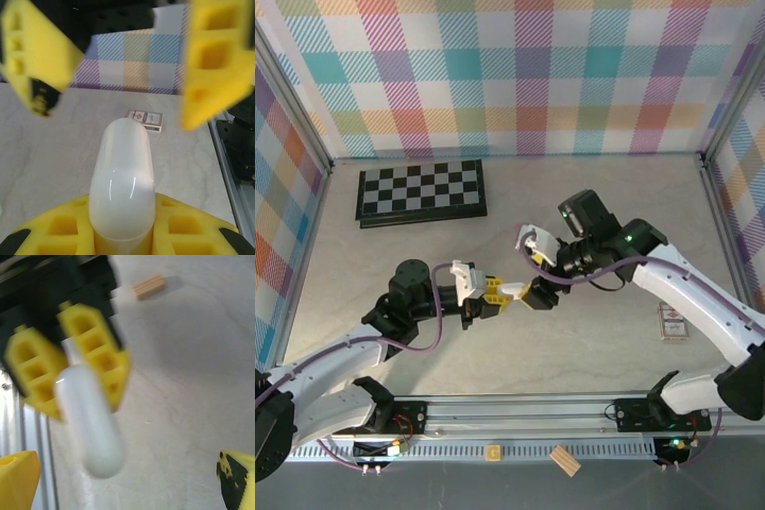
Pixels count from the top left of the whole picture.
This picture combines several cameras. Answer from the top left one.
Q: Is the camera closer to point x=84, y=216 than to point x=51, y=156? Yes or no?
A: yes
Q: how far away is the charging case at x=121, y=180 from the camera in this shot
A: around 61 millimeters
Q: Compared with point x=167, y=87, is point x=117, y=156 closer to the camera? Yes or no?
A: yes
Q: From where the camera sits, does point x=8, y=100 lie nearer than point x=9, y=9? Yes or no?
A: no
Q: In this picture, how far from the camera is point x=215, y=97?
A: around 75 millimeters
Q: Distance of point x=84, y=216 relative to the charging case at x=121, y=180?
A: around 19 millimeters
